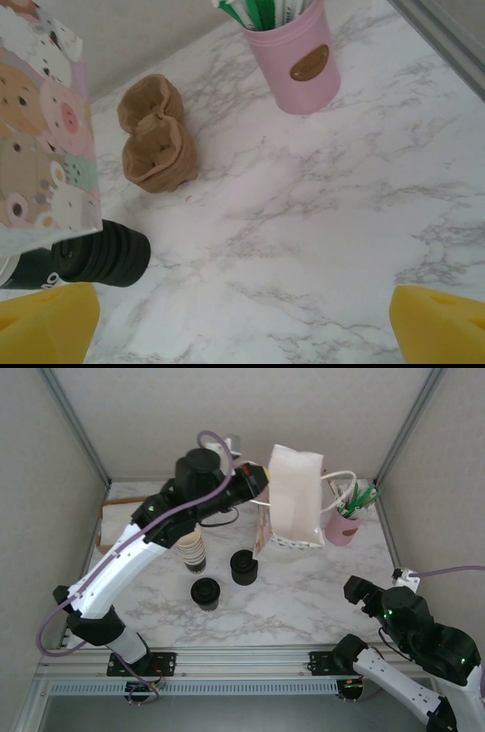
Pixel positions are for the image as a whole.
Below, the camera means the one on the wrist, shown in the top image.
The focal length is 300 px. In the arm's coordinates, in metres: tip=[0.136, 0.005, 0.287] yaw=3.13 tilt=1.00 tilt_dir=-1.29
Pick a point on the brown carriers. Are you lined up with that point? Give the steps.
Brown carriers: at (155, 141)
Spot straight below the gripper: (353, 334)
Error right in the picture ≈ -0.251 m
Error up in the picture ≈ 0.281 m
Picture right, in the arm's axes = (cos(yaw), sin(yaw)) = (cos(3.13), sin(3.13)) = (-1.000, 0.012)
Picture up, in the arm's axes = (-sin(yaw), cos(yaw)) = (-0.012, -1.000)
Move = error right * picture right + error up * picture up = -0.251 * (-1.000, 0.012) + 0.281 * (-0.012, -1.000) = (0.248, -0.284) m
Target = tip + move = (0.136, 0.005) + (0.248, -0.284) = (0.384, -0.279) m
Length of the move = sqrt(0.248^2 + (-0.284)^2) = 0.377 m
Lined up (within 0.02 m)? 0.377 >= 0.02, so no
